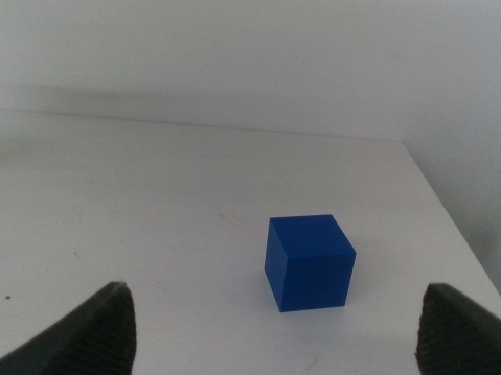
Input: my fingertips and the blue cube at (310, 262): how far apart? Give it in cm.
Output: About 21.0 centimetres from the blue cube at (310, 262).
